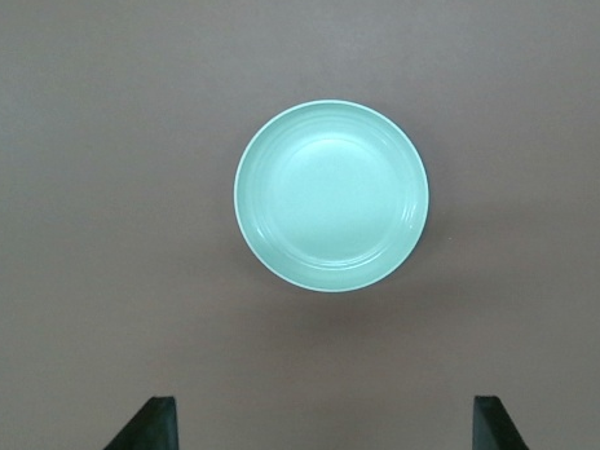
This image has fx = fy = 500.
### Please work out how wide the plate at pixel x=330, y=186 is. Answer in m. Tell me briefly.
The estimated width of the plate at pixel x=330, y=186 is 0.20 meters.

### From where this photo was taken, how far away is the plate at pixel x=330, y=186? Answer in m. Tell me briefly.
Seen from the camera, the plate at pixel x=330, y=186 lies at a depth of 0.53 meters.

